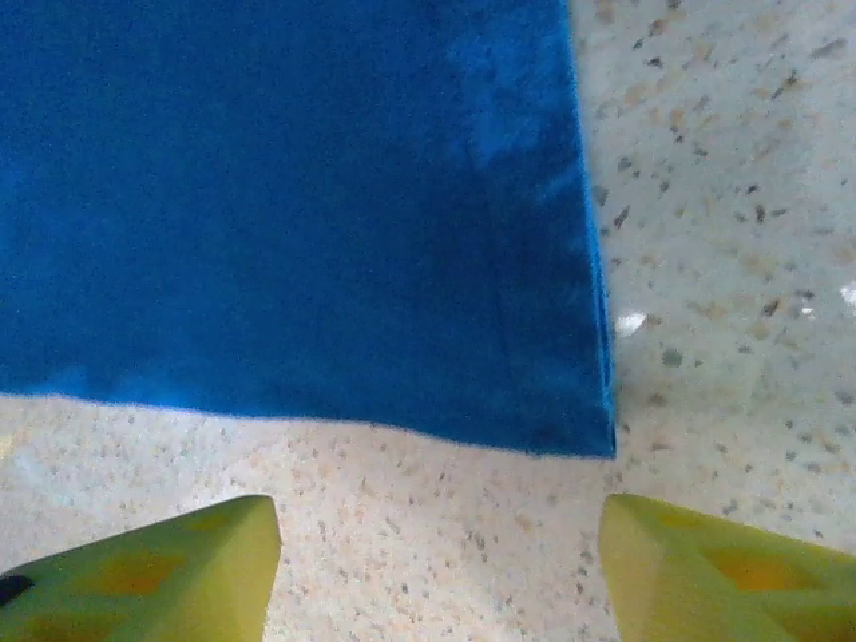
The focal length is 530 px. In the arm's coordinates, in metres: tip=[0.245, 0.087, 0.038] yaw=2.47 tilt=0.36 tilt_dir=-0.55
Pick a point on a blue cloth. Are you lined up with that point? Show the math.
Blue cloth: at (296, 207)
Spot straight below the gripper: (482, 423)
Offset right in the picture ≈ -0.039 m
Offset up in the picture ≈ 0.046 m
Picture right, in the arm's axes = (cos(yaw), sin(yaw)) = (cos(2.47), sin(2.47)) = (-0.783, 0.622)
Picture up, in the arm's axes = (-sin(yaw), cos(yaw)) = (-0.622, -0.783)
Move = offset right × picture right + offset up × picture up = -0.039 × (-0.783, 0.622) + 0.046 × (-0.622, -0.783) = (0.002, -0.060) m
Target = tip + move = (0.245, 0.087) + (0.002, -0.060) = (0.247, 0.027) m
Length of the move = √(0.002² + (-0.060)²) = 0.060 m
Lined up (within 0.02 m)? 0.060 ≥ 0.02, so no
